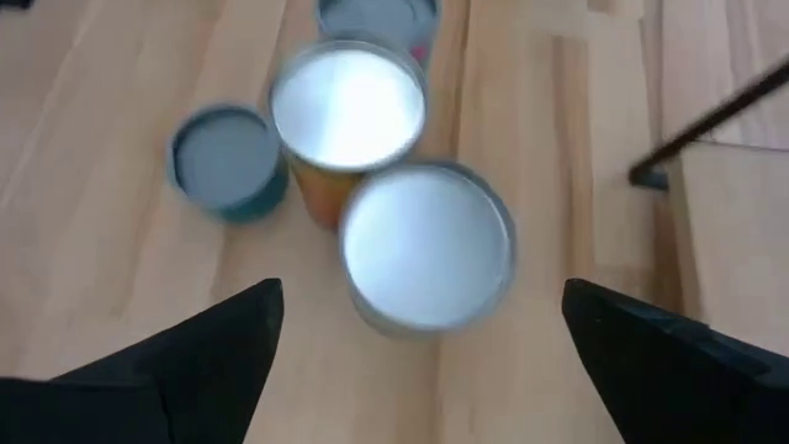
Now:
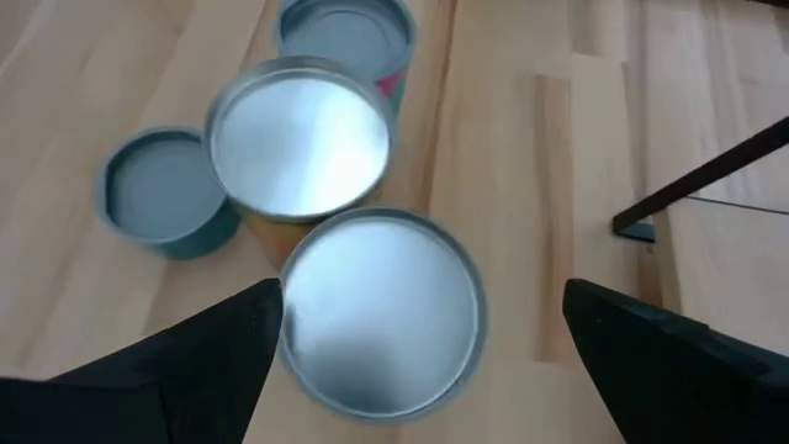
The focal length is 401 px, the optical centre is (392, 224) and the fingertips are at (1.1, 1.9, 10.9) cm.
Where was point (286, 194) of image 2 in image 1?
[339, 151]
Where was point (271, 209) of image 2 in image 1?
[327, 162]
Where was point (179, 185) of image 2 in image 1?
[234, 156]
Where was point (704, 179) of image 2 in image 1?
[712, 121]
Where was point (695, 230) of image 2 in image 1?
[709, 178]
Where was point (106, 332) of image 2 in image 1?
[181, 293]
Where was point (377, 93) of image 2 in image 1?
[412, 60]
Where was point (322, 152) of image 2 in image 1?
[367, 114]
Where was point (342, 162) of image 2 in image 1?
[384, 122]
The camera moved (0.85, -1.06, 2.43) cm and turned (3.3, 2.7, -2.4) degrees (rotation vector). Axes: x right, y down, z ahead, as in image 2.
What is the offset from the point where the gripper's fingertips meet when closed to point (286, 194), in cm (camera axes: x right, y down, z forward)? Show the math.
Same point in image 1: (339, 151)
Lens distortion: small
Without the rotation = (339, 151) rotated by (-3.3, -2.7, 2.4) degrees = (323, 172)
Shift in x = 323 - 286 = 37 px
Pixels from centre = 323 - 392 = -69 px
Depth = (focal length * move right - pixels from centre * move ahead) / shift = (401 * 0.85 - (-69) * 2.43) / 37 = (340.85 - (-167.67)) / 37 = 508.52 / 37 = 13.7 cm
Right of the camera = (x - centre x) * depth / focal length = (286 - 392) * 13.7 / 401 = -3.6 cm
Down from the camera = (y - centre y) * depth / focal length = (194 - 224) * 13.7 / 401 = -1.0 cm
Offset = (right, down, depth) - fingertips = (-3.6, -1.0, 13.7) - (1.1, 1.9, 10.9) = (-4.7, -2.9, 2.8) cm
If I closed now, would that point be between the fingertips? no
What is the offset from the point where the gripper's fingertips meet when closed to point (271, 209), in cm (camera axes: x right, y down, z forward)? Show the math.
Same point in image 1: (327, 162)
Lens distortion: small
Without the rotation = (327, 162) rotated by (-3.3, -2.7, 2.4) degrees = (310, 182)
Shift in x = 310 - 271 = 39 px
Pixels from centre = 310 - 392 = -82 px
Depth = (focal length * move right - pixels from centre * move ahead) / shift = (401 * 0.85 - (-82) * 2.43) / 39 = (340.85 - (-199.26)) / 39 = 540.11 / 39 = 13.8 cm
Right of the camera = (x - centre x) * depth / focal length = (271 - 392) * 13.8 / 401 = -4.2 cm
Down from the camera = (y - centre y) * depth / focal length = (209 - 224) * 13.8 / 401 = -0.5 cm
Offset = (right, down, depth) - fingertips = (-4.2, -0.5, 13.8) - (1.1, 1.9, 10.9) = (-5.3, -2.4, 2.9) cm
If I closed now, would that point be between the fingertips? no
